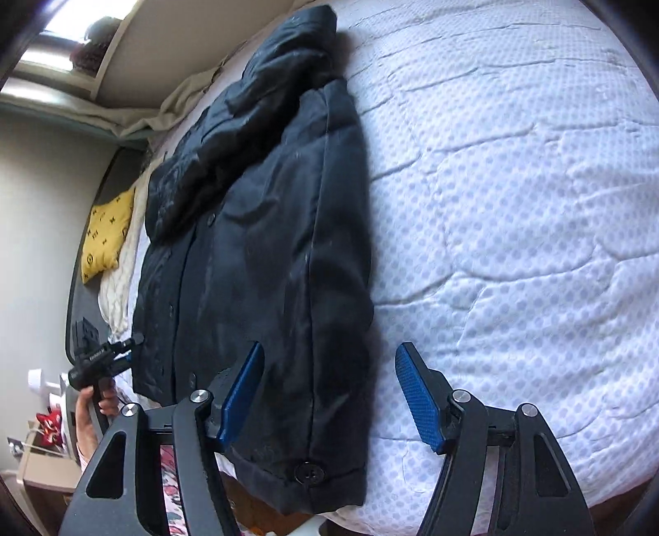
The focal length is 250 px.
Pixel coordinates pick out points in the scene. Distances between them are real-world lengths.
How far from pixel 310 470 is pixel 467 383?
78 millimetres

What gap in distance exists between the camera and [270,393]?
0.11 m

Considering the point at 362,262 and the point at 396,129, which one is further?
the point at 396,129

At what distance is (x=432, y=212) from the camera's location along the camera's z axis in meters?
0.12

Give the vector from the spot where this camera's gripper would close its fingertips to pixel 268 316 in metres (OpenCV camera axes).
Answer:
(-0.031, -0.018, 0.002)

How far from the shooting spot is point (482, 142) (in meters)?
0.10

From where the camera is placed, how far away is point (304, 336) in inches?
4.13

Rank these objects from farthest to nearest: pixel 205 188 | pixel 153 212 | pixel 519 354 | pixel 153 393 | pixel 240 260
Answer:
pixel 153 212 → pixel 153 393 → pixel 205 188 → pixel 240 260 → pixel 519 354

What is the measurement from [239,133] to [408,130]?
0.491ft

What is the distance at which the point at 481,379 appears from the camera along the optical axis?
86 millimetres

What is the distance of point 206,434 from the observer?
2.32 inches

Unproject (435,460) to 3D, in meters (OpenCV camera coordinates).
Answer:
(0.050, 0.081, 0.087)

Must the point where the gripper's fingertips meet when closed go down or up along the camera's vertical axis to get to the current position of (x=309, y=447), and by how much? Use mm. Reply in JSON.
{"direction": "down", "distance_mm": 34}

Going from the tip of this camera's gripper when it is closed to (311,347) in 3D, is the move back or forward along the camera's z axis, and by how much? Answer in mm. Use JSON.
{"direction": "back", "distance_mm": 26}

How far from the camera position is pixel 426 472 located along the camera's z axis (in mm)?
87

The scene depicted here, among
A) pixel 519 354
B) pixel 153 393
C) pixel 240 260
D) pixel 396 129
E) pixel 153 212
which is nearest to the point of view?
pixel 519 354

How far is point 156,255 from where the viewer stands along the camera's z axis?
0.37 meters

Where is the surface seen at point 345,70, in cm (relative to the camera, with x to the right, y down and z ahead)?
(2.1, -22.1, 19.7)

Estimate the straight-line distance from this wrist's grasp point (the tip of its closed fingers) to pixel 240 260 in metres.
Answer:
0.09

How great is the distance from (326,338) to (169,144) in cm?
102.7

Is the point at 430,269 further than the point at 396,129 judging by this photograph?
No

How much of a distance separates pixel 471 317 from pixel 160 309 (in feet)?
1.19

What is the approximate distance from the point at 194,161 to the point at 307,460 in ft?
0.93

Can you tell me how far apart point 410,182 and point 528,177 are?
0.07m

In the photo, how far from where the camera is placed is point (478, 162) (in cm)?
10.2

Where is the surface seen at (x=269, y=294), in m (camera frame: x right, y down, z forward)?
(-0.031, 0.007, 0.138)
